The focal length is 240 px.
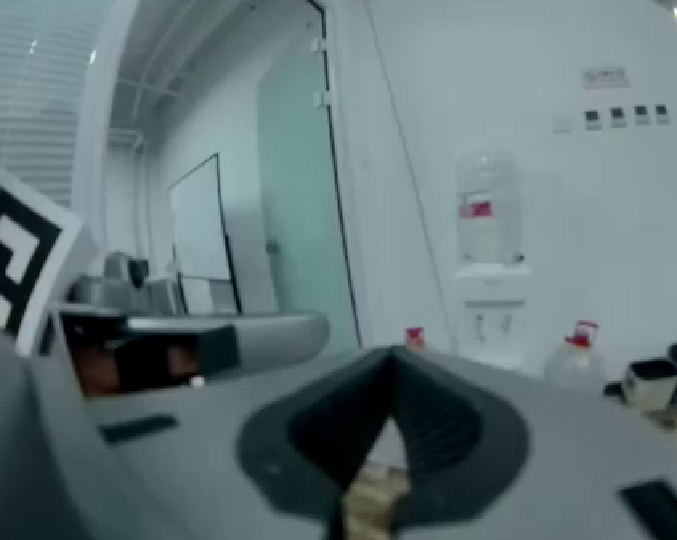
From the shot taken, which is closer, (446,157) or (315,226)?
(446,157)

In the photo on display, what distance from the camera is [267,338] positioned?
0.119 meters

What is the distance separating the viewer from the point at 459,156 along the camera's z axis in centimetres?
96.0

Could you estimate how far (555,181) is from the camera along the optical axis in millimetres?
735

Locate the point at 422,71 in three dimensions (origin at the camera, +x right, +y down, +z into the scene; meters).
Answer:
(0.402, -1.033, 0.946)

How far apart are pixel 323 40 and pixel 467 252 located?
1323mm

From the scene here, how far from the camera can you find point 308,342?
0.135 meters

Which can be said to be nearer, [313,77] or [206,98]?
[313,77]

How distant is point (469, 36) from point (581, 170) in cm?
89.0

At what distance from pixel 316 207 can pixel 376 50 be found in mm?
1011

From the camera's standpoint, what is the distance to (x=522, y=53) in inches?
25.28

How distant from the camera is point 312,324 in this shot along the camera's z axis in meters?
0.139

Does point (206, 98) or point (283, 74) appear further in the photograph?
point (206, 98)

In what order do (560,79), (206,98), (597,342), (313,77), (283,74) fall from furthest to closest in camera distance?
(206,98)
(283,74)
(313,77)
(597,342)
(560,79)

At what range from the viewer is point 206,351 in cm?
9.9

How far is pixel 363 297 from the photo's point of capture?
3.853 feet

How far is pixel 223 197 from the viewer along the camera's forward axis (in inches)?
85.25

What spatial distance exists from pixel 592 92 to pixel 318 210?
1.463 m

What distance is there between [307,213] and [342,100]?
24.64 inches

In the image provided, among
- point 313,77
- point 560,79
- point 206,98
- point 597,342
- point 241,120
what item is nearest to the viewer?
point 560,79

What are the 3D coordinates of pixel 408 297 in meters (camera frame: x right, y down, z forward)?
(0.373, 0.154, 1.279)

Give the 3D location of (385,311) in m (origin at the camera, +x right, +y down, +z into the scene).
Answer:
(0.253, 0.232, 1.311)

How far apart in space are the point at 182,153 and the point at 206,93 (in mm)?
828
